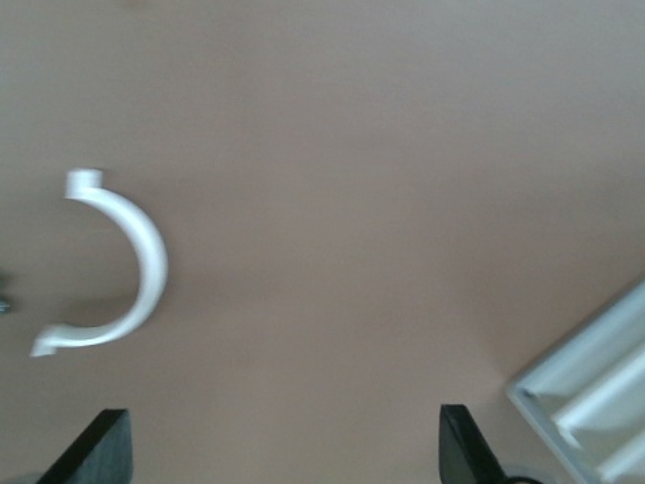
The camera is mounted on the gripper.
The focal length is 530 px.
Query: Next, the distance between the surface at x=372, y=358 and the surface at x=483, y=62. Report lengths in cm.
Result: Approximately 32.8 centimeters.
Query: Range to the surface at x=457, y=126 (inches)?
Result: Approximately 20.2 inches.
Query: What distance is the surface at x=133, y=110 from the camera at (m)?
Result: Approximately 0.479 meters.
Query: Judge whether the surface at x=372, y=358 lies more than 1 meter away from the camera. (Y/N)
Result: N.
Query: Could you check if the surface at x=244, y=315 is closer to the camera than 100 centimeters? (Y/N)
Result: Y.
